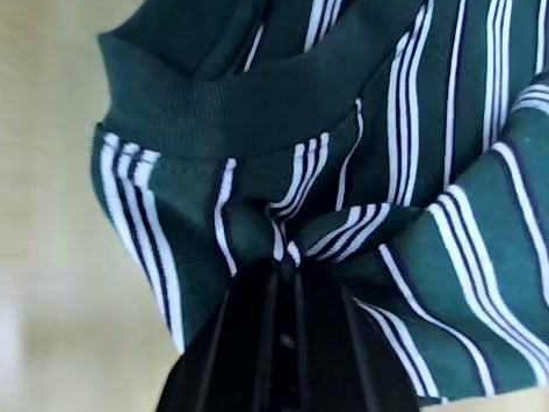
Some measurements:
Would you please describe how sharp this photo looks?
The photo looks somewhat soft and slightly blurry, especially in the pale background.
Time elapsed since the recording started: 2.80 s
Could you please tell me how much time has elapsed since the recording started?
2.80 s
Need depth of the point at 533,190 from the camera. No need to be exact.
about 115 millimetres
Farther one, the ribbed neckline at 265,107 or the point at 417,60?
the point at 417,60
Checking: how far is the point at 302,147 from my camera right now? No need to be exact.
about 105 millimetres
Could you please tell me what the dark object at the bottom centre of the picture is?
It appears to be the robot's or hand-held gripper, with its dark fingers closed on the fabric.
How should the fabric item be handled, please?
Gently, without pulling too hard.
